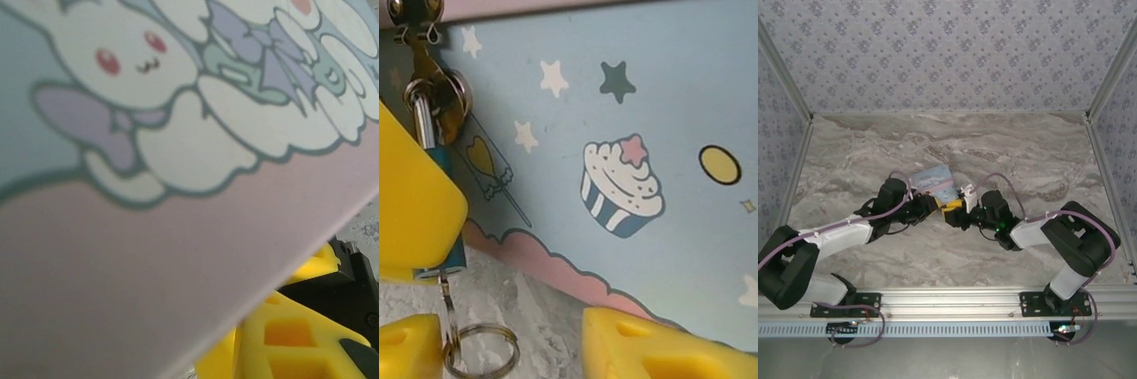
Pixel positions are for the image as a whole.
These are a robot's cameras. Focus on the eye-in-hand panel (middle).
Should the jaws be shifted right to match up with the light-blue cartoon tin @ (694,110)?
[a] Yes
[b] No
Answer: [a]
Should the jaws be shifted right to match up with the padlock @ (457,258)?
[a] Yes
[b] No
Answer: [b]
